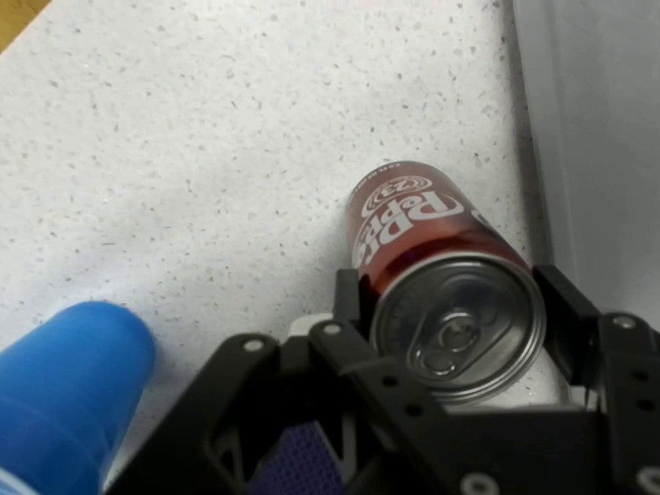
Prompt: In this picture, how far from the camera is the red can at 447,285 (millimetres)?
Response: 146 millimetres

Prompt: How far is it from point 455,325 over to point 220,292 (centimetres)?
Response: 15.1 centimetres

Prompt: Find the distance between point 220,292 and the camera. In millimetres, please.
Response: 268 millimetres

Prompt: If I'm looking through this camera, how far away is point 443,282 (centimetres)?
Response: 14.5 centimetres

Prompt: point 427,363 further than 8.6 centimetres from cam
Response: yep

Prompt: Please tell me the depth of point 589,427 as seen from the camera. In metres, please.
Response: 0.088 metres

